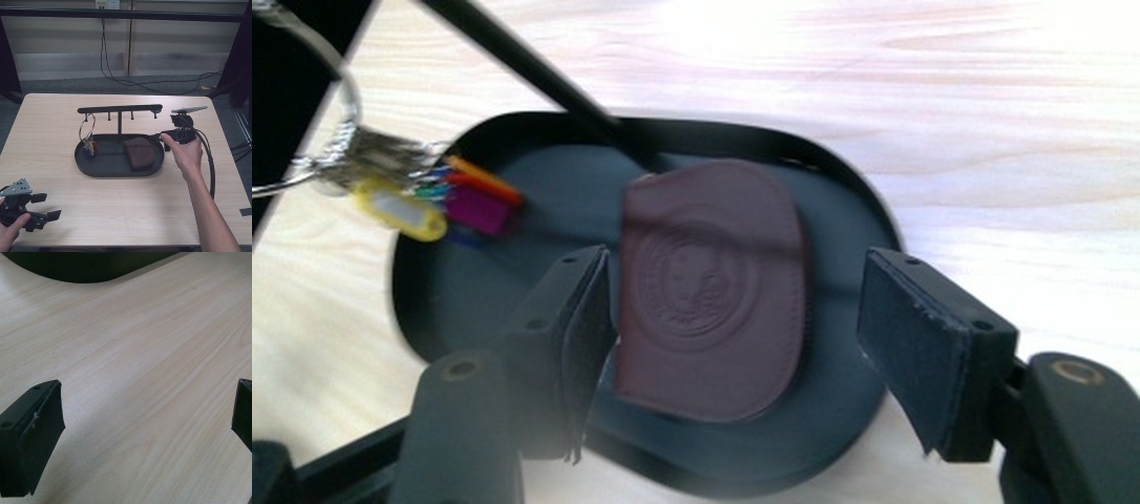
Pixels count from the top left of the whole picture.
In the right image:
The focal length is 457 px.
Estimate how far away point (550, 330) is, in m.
0.07
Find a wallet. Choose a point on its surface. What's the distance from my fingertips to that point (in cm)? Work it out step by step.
Where the fingertips would meet: pixel (730, 278), depth ≈ 11.2 cm
Wallet: pixel (712, 286), depth ≈ 18.9 cm
Forward = object depth − fingertip depth = 18.9 − 11.2 = 7.7 cm
Right of the fingertips ≈ -0.2 cm
Down from the fingertips ≈ 0.8 cm
Straight-line distance = √(forward² + right² + down²) = √(7.7² + (-0.2)² + 0.8²) = 7.7 cm
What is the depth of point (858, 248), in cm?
19.4
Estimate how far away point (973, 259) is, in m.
0.18
